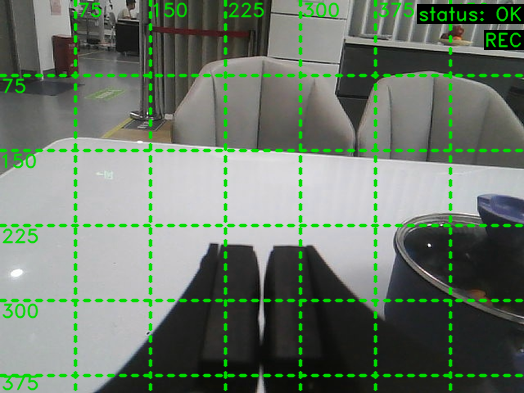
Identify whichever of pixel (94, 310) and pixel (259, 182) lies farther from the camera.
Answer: pixel (259, 182)
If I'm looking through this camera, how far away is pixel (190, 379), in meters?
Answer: 0.061
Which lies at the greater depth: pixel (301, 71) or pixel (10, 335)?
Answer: pixel (301, 71)
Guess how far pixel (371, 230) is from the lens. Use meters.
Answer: 0.571
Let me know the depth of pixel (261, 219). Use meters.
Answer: 0.579
